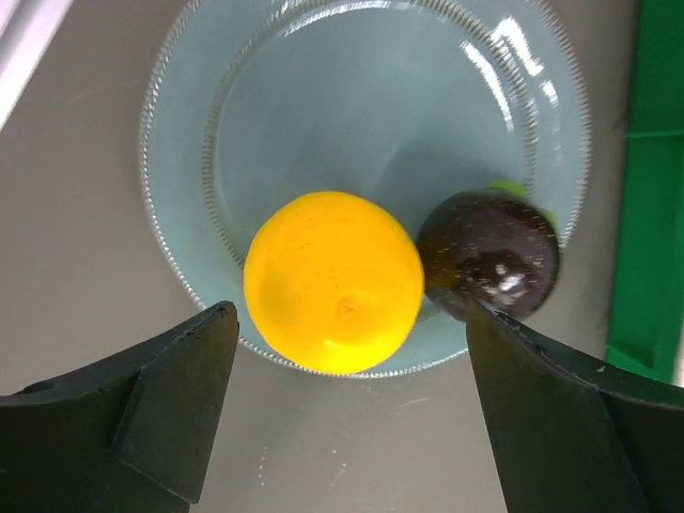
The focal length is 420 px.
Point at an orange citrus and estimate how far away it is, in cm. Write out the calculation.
Pixel: (331, 280)
Opposite edges: (258, 232), (409, 333)
Apparent size = sqrt((409 - 258)**2 + (333 - 232)**2) = 182 px
Actual size ~ 7.2 cm
Depth = focal length * actual size / apparent size = 420 * 7.2 / 182 = 16.6 cm
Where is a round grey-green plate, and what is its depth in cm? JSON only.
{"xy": [353, 64], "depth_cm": 20.0}
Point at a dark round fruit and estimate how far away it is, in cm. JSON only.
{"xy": [490, 254], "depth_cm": 17.0}
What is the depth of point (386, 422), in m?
0.259
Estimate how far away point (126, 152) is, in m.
0.201
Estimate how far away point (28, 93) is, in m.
0.190
